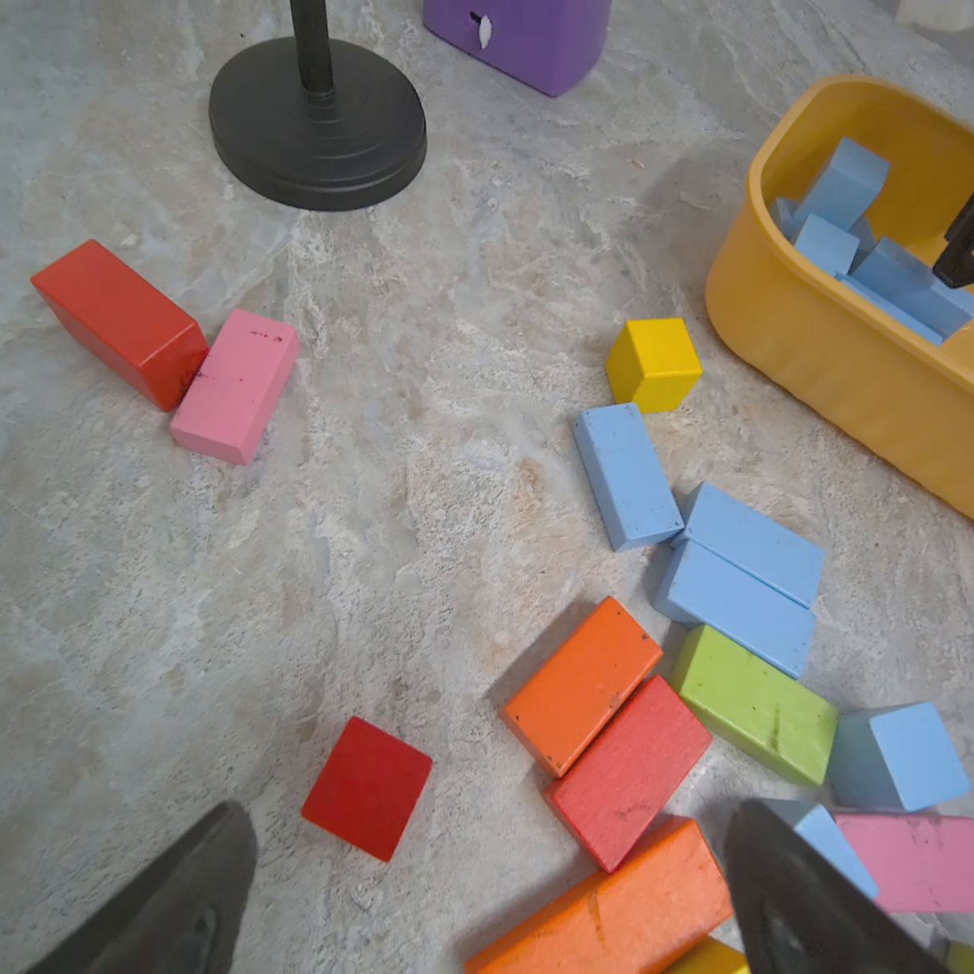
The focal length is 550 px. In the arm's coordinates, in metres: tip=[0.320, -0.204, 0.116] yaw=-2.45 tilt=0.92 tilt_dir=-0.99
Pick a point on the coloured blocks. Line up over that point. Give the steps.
Coloured blocks: at (583, 683)
Spot straight below the gripper: (452, 800)
Offset right in the picture ≈ 0.044 m
Offset up in the picture ≈ 0.034 m
Picture right, in the arm's axes = (cos(yaw), sin(yaw)) = (cos(-2.45), sin(-2.45)) = (-0.770, -0.638)
Picture up, in the arm's axes = (-sin(yaw), cos(yaw)) = (0.638, -0.770)
Move = offset right · picture right + offset up · picture up = 0.044 · (-0.770, -0.638) + 0.034 · (0.638, -0.770) = (-0.012, -0.054) m
Goal = tip + move = (0.320, -0.204) + (-0.012, -0.054) = (0.308, -0.258) m
Distance to move = √((-0.012)² + (-0.054)²) = 0.055 m
Lined up before moving (within 0.02 m)? 0.055 ≥ 0.02, so no
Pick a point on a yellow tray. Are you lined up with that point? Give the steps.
Yellow tray: at (916, 423)
Spot straight below the gripper: (452, 800)
Offset right in the picture ≈ 0.196 m
Offset up in the picture ≈ 0.136 m
Picture right, in the arm's axes = (cos(yaw), sin(yaw)) = (cos(-2.45), sin(-2.45)) = (-0.770, -0.638)
Picture up, in the arm's axes = (-sin(yaw), cos(yaw)) = (0.638, -0.770)
Move = offset right · picture right + offset up · picture up = 0.196 · (-0.770, -0.638) + 0.136 · (0.638, -0.770) = (-0.064, -0.230) m
Goal = tip + move = (0.320, -0.204) + (-0.064, -0.230) = (0.256, -0.434) m
Distance to move = √((-0.064)² + (-0.230)²) = 0.239 m
Lined up (within 0.02 m)? 0.239 ≥ 0.02, so no
